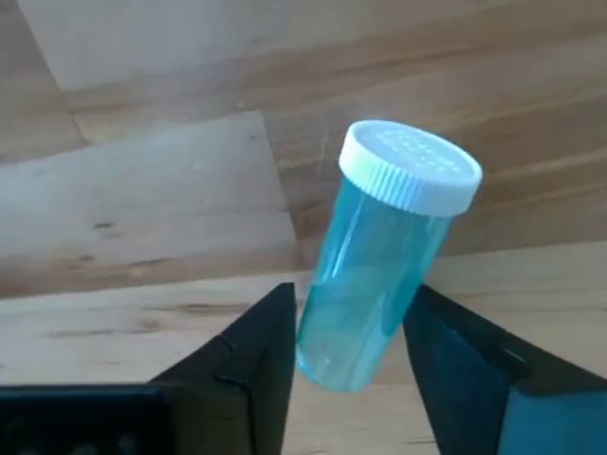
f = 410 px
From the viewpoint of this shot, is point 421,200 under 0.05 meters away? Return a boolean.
False
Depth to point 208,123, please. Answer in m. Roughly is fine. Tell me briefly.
The distance between the lens and point 208,123 is 0.10 meters.
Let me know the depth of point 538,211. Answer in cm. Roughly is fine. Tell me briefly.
From the viewpoint of this photo, point 538,211 is 9 centimeters away.
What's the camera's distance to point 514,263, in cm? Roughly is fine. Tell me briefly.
The distance from the camera to point 514,263 is 10 centimeters.
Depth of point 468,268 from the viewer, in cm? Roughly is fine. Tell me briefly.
The z-distance from the camera to point 468,268 is 10 centimeters.
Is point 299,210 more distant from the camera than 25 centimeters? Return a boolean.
False
